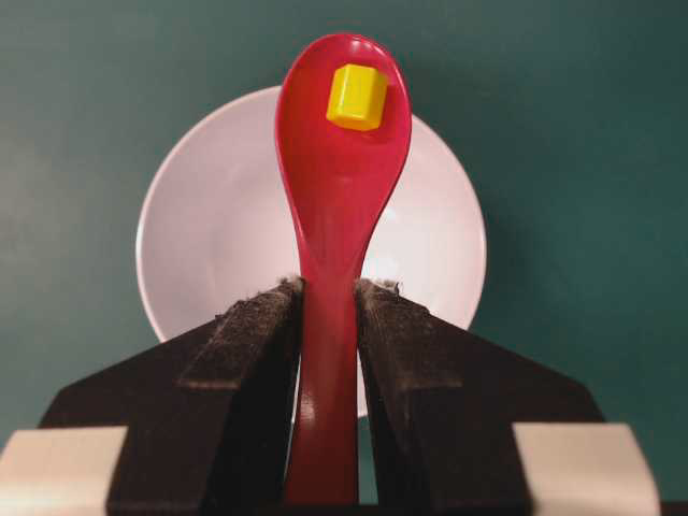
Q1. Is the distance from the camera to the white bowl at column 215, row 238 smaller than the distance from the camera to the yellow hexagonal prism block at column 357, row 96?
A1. No

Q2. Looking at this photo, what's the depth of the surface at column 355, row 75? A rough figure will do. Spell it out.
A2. Eighteen centimetres

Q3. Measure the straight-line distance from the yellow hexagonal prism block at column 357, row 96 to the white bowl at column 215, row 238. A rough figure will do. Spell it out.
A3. Nineteen centimetres

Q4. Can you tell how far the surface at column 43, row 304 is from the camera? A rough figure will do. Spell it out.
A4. Thirty-seven centimetres

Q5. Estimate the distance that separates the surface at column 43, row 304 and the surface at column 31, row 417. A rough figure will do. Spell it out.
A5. Six centimetres

